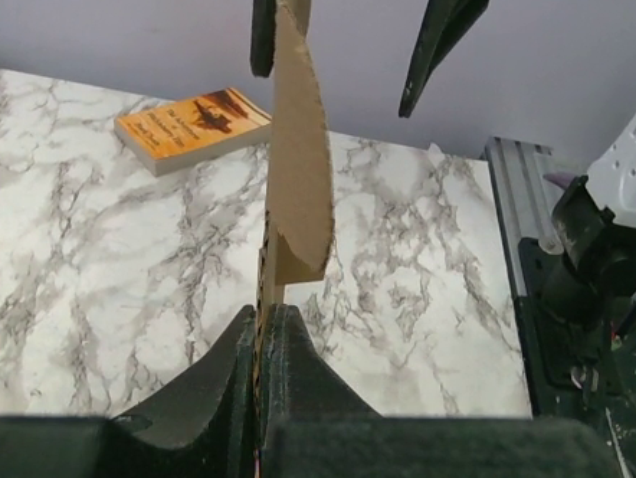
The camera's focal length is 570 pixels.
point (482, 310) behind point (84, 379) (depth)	13 cm.
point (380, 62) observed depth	75 cm.
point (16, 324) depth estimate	48 cm.
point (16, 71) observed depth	77 cm.
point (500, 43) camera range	72 cm.
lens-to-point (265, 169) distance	69 cm.
